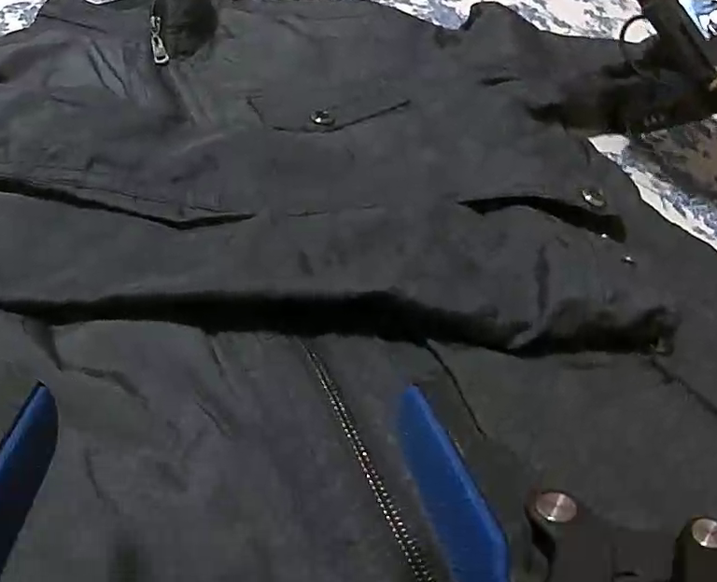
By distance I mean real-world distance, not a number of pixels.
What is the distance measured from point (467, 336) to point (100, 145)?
8.57 inches

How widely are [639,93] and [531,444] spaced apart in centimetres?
29.9

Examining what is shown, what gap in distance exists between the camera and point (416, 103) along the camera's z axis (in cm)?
37.6

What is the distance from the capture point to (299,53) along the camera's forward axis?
0.414 meters

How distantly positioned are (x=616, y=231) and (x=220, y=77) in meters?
0.282

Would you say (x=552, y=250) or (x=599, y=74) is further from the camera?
(x=599, y=74)

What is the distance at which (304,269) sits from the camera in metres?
0.243

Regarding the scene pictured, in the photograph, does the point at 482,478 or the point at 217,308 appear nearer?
the point at 482,478

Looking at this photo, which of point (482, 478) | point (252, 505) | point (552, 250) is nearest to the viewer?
point (482, 478)

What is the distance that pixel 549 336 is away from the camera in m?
0.242

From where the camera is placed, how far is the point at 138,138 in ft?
0.990

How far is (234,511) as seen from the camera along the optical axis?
0.546 ft

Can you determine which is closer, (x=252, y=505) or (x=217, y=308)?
(x=252, y=505)

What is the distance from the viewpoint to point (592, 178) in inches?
13.43

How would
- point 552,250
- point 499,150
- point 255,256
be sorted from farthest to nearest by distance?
point 499,150 → point 552,250 → point 255,256

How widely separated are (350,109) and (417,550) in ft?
0.915

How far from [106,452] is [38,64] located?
0.331m

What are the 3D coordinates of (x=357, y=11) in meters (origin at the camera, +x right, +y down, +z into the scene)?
(0.008, -0.252, 0.483)

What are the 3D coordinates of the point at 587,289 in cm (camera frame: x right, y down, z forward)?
(11.1, 0.1, 26.2)

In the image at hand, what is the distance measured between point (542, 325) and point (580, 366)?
0.083 feet

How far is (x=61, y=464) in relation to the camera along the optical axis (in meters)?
0.165

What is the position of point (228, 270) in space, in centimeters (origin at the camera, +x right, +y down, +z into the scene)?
(-5.5, -0.9, 23.8)

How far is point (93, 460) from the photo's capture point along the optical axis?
0.552ft
